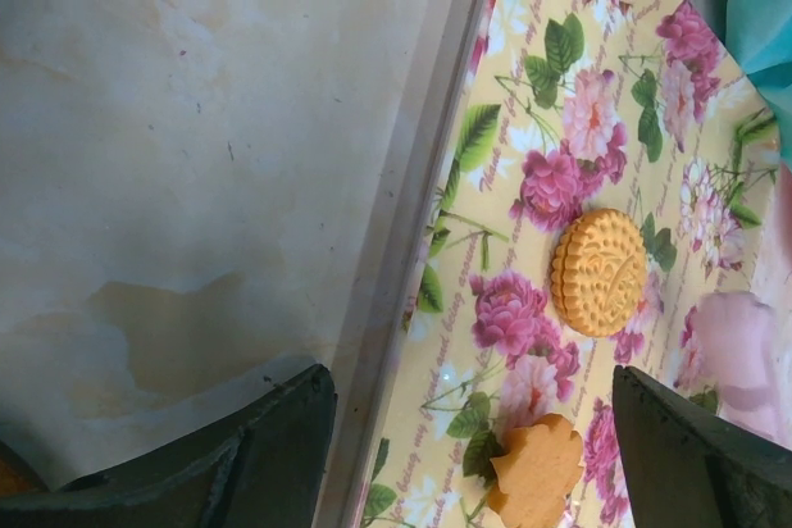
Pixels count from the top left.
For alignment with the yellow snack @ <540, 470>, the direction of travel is right.
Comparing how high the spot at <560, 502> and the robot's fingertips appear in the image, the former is lower.
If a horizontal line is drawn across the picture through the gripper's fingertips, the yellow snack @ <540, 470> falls below it.
